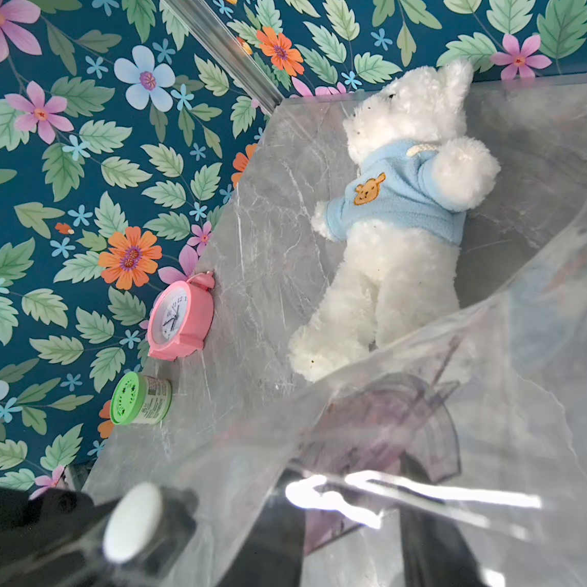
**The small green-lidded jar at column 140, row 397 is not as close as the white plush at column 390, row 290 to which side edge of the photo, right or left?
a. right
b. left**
a

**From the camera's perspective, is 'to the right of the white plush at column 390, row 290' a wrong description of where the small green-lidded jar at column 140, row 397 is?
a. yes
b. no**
a

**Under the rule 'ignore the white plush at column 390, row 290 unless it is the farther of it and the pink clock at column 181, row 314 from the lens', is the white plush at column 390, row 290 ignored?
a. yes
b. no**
a

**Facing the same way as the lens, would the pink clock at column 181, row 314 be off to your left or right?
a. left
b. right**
a

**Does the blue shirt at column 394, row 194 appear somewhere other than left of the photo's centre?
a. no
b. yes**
b

